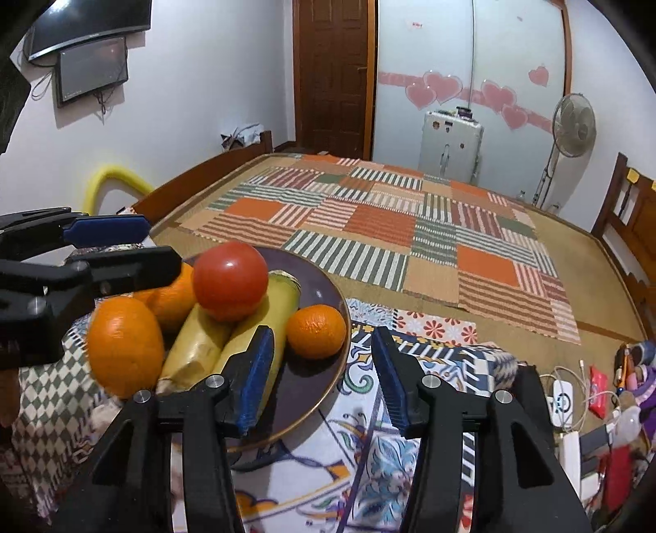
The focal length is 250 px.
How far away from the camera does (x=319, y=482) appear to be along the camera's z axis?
4.48 inches

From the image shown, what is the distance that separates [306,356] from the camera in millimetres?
151

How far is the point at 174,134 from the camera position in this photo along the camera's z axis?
122.6cm

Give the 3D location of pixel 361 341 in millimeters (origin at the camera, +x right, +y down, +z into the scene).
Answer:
(32, 55, 194)

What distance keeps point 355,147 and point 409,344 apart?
2.600m

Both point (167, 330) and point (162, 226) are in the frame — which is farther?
point (162, 226)

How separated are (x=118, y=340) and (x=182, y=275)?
8.1cm

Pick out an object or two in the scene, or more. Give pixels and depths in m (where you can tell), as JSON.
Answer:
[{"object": "red tomato", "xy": [231, 279], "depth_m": 0.137}, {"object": "dark purple plate", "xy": [324, 295], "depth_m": 0.203}, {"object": "fan", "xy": [572, 119]}, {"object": "small mandarin", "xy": [316, 331], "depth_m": 0.147}, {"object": "power strip", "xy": [562, 404]}]

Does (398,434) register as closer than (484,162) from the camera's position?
Yes

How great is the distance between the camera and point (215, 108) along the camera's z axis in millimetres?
1461

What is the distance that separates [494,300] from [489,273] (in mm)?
94

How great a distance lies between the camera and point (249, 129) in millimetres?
1644

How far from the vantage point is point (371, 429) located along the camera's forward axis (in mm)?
140

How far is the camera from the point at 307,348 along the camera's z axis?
5.82 inches

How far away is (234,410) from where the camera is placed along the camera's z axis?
0.067 m

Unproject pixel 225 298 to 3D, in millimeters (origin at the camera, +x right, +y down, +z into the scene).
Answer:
(-54, 15, 137)

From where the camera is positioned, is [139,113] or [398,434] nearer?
[398,434]

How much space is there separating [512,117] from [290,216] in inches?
70.79
